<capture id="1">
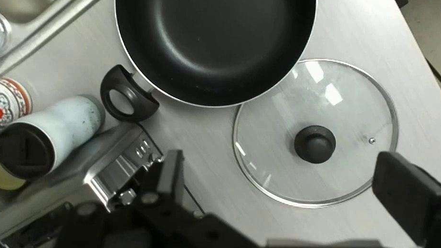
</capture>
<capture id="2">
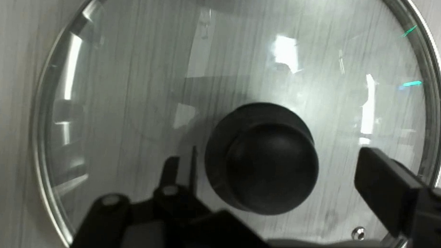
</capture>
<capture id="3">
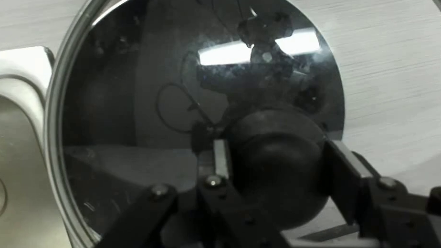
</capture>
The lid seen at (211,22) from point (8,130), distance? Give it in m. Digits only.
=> 0.471
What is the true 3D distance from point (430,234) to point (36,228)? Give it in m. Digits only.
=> 0.639
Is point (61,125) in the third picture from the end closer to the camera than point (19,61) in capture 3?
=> no
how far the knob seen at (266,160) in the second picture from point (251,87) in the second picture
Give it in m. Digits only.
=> 0.069
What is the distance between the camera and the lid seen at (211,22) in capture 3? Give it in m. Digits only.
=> 0.197
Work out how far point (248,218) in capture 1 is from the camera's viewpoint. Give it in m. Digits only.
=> 0.633
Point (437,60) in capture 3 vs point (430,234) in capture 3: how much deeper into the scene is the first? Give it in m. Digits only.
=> 0.358
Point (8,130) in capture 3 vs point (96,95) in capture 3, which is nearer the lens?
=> point (96,95) in capture 3
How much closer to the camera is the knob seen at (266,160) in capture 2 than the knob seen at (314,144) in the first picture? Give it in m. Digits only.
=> 0.357
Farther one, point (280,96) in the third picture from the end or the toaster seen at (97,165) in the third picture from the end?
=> point (280,96) in the third picture from the end
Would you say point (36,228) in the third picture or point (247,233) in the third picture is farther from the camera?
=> point (36,228) in the third picture
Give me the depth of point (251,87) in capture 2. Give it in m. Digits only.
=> 0.221
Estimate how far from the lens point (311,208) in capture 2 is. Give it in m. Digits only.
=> 0.240
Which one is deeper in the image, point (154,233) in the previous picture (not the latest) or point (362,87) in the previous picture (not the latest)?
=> point (362,87) in the previous picture (not the latest)
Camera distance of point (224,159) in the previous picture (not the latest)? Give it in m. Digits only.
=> 0.174
